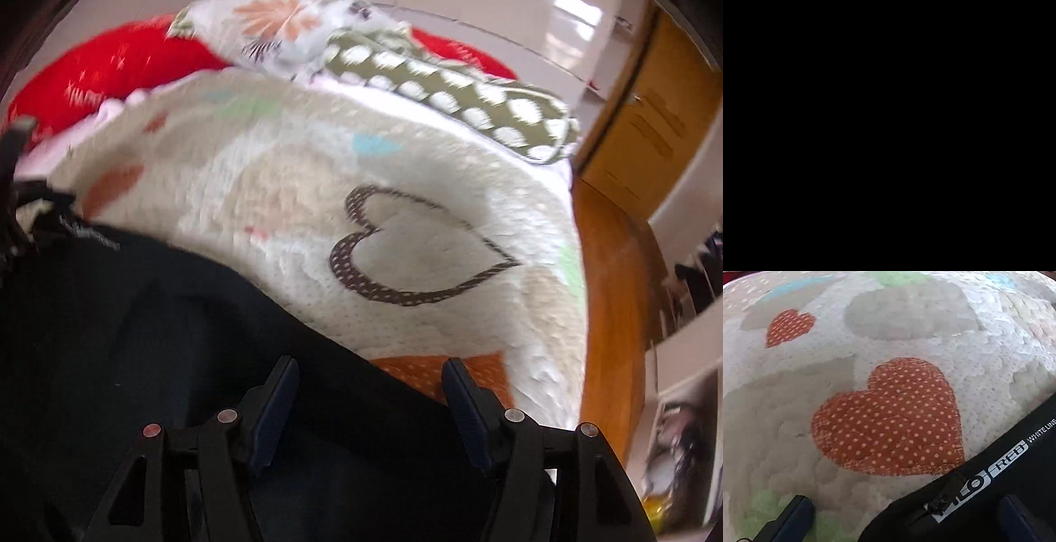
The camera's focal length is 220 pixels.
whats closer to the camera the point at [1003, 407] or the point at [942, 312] point at [1003, 407]
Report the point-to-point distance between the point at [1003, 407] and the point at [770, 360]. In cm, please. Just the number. 17.9
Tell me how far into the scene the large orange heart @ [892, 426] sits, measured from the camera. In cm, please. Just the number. 13.0
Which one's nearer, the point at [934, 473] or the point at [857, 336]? point at [934, 473]
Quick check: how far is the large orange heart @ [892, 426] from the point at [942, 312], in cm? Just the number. 13.0
